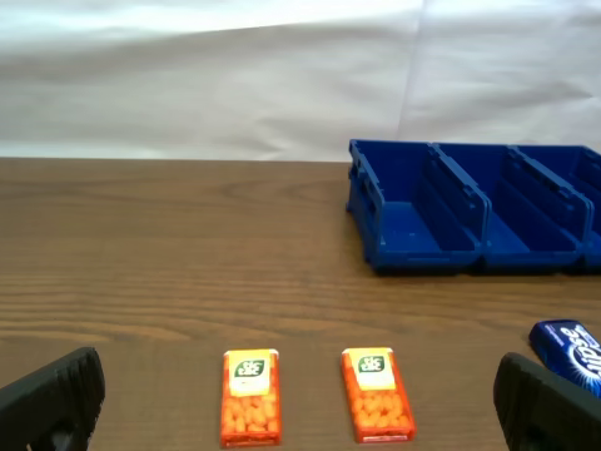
Input: Any idea how far the spot at pixel x=174, y=49 is from the spot at pixel x=162, y=181?
[a] 167 mm [b] 296 mm
Output: a
Input: Need to know the nearer one: the spot at pixel x=34, y=164 or the spot at pixel x=276, y=283.
[a] the spot at pixel x=34, y=164 [b] the spot at pixel x=276, y=283
Output: b
Input: From where this photo was taken, how far away is the spot at pixel x=174, y=49?
[a] 1425 mm [b] 506 mm [c] 849 mm [d] 301 mm
Output: b
